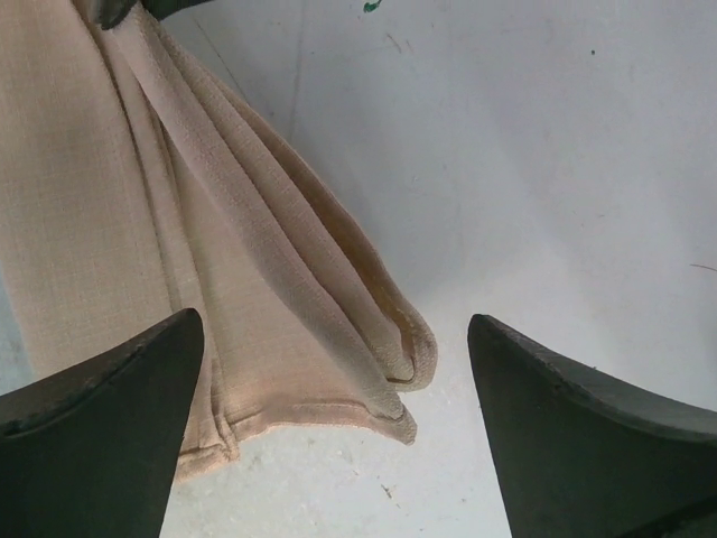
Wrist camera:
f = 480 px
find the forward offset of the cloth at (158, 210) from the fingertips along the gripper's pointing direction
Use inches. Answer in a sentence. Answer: Depth-wise, along the approach, the cloth at (158, 210) lies in front of the fingers by 2.8 in.
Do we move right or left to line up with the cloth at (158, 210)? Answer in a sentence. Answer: Relative to the gripper, the cloth at (158, 210) is on the left.
